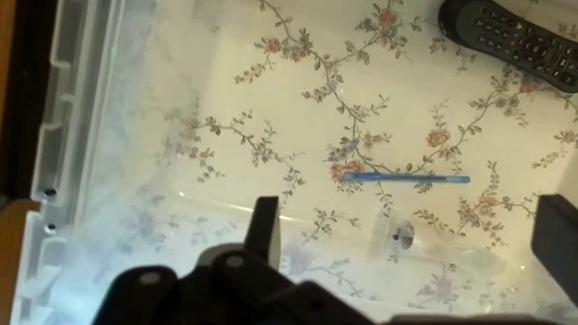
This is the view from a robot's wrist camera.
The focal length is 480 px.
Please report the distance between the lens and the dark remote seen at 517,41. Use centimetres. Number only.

46.5

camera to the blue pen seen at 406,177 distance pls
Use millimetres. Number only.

545

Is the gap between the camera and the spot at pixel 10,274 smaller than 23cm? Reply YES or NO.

NO.

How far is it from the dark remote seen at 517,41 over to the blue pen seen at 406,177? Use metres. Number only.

0.187

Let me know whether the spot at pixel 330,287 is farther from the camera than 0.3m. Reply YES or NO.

YES.

